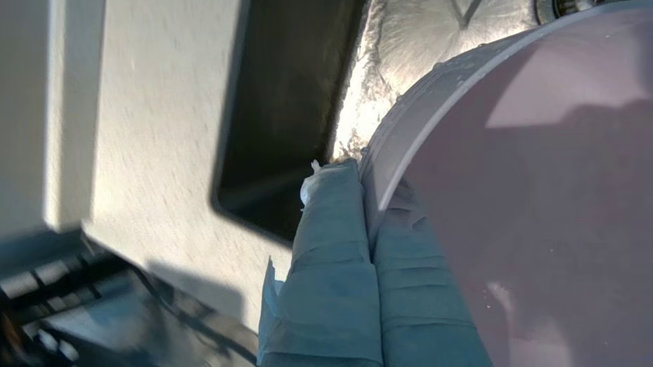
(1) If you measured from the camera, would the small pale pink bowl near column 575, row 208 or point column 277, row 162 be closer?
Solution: the small pale pink bowl near column 575, row 208
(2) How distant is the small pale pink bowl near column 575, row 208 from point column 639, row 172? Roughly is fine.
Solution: 1 inch or so.
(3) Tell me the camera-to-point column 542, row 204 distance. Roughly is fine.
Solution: Point column 542, row 204 sits about 6 inches away.
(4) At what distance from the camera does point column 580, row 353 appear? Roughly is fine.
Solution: Around 6 inches.
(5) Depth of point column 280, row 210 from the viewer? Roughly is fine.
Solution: Estimated at 18 inches.
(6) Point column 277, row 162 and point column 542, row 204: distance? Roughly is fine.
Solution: Straight line: 15 inches.
